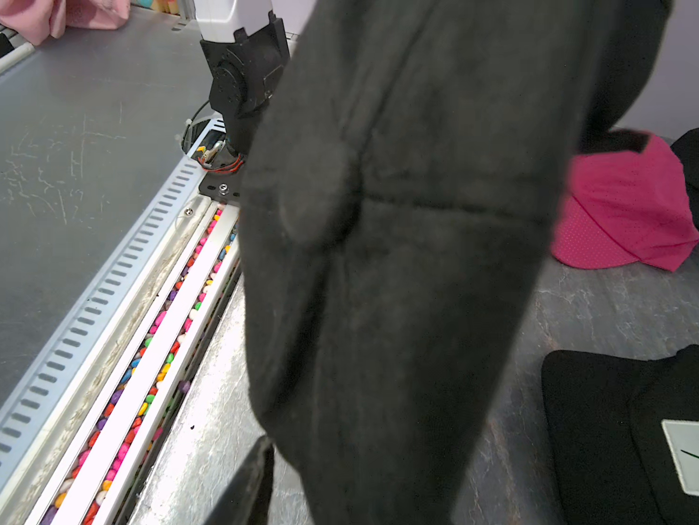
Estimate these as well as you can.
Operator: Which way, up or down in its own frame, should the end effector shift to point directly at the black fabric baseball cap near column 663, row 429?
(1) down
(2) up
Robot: (1) down
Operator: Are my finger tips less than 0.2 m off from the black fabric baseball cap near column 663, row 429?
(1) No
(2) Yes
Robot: (1) No
